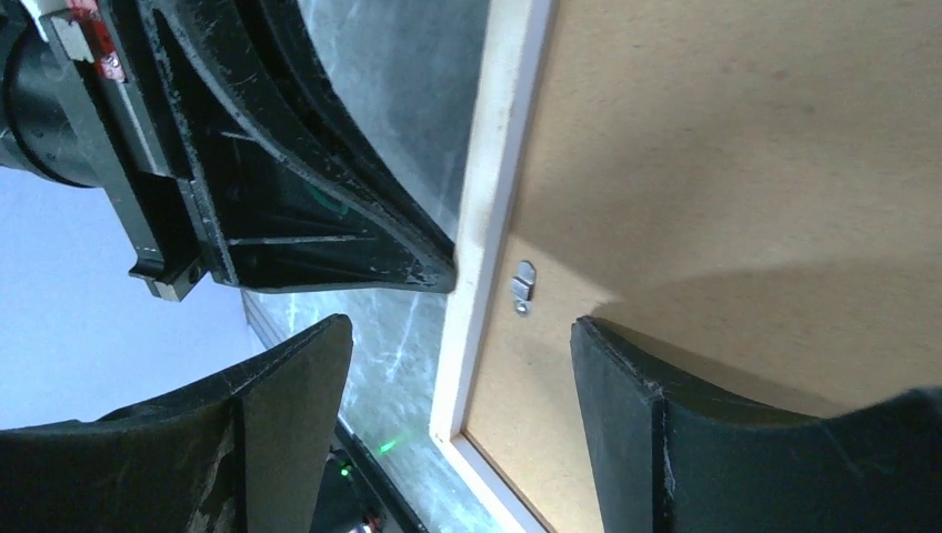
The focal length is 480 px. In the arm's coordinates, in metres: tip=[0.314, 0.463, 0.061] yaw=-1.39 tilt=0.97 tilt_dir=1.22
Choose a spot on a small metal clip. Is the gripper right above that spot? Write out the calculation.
Small metal clip: at (524, 280)
Where the gripper would land: (535, 293)
Error right in the image ≈ -0.006 m
Error up in the image ≈ 0.003 m
Image right, in the arm's axes = (cos(yaw), sin(yaw)) = (cos(-1.39), sin(-1.39)) = (0.180, -0.984)
Image up, in the arm's axes = (-sin(yaw), cos(yaw)) = (0.984, 0.180)
Move = error right × image right + error up × image up = -0.006 × (0.180, -0.984) + 0.003 × (0.984, 0.180) = (0.002, 0.006) m
Goal = tip + move = (0.314, 0.463) + (0.002, 0.006) = (0.316, 0.469) m
Distance to move = √(0.002² + 0.006²) = 0.006 m
Lined up (within 0.02 m)? 0.006 < 0.02, so yes
